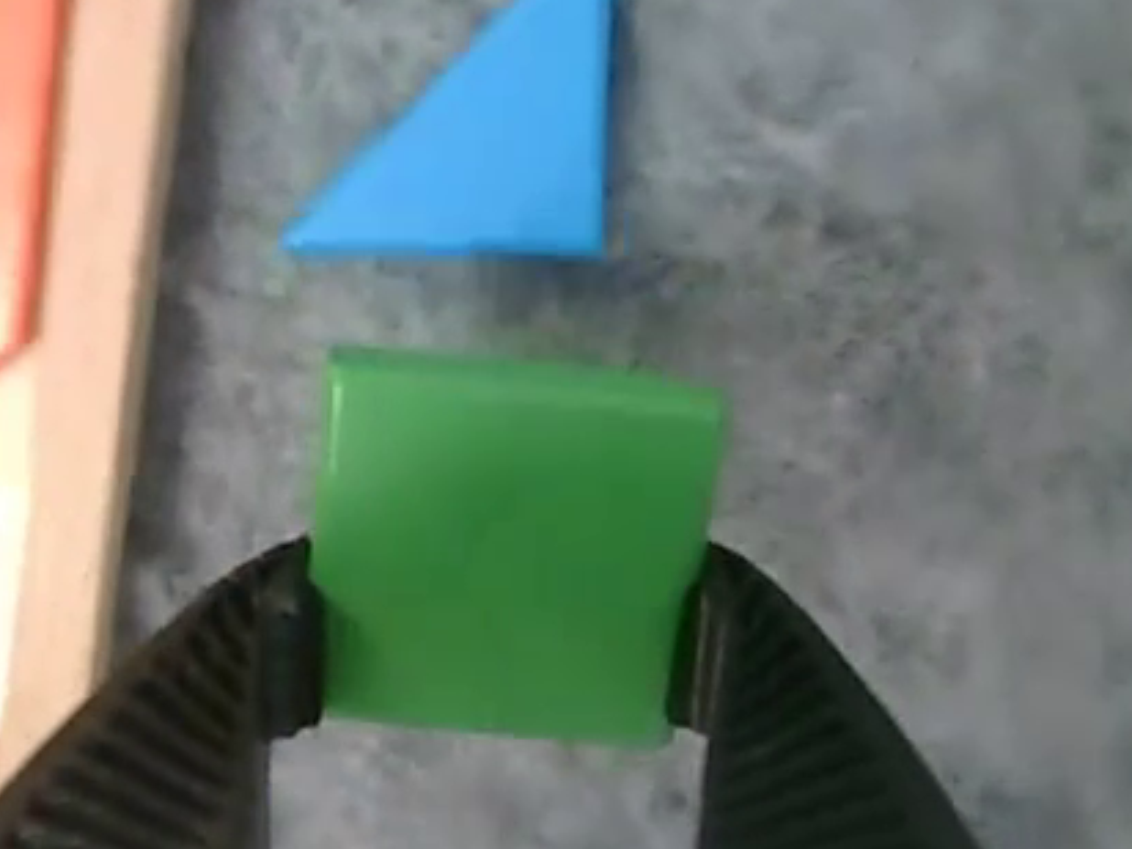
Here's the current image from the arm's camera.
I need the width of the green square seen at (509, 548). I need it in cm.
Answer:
About 3.6 cm.
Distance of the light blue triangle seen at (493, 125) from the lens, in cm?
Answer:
About 12.8 cm.
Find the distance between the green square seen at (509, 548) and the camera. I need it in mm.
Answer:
About 115 mm.
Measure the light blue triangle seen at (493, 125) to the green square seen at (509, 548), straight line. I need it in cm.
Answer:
About 4.4 cm.
